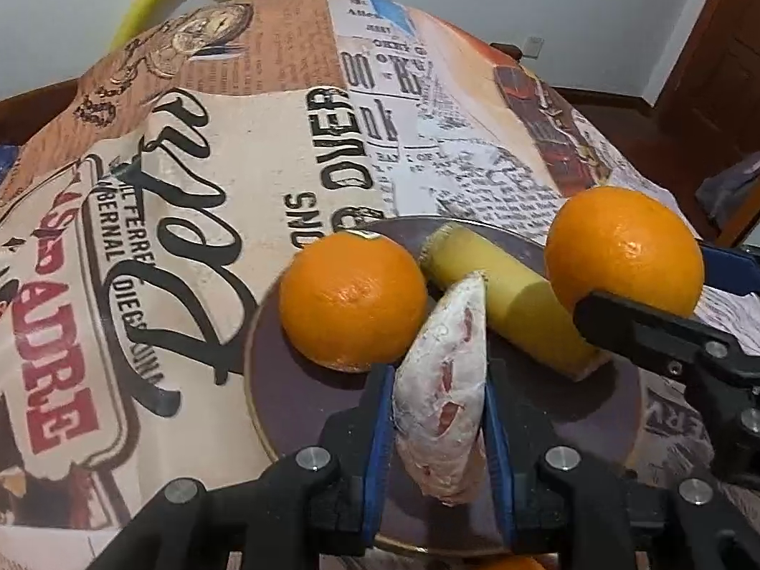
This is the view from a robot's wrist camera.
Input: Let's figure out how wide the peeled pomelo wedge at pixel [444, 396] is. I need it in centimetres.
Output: 2.2 cm
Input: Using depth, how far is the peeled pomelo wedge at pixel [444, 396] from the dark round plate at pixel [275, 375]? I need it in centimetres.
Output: 11.1 cm
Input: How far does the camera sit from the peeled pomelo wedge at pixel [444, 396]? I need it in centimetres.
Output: 9.9 cm
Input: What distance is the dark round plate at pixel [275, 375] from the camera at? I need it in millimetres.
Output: 180 mm
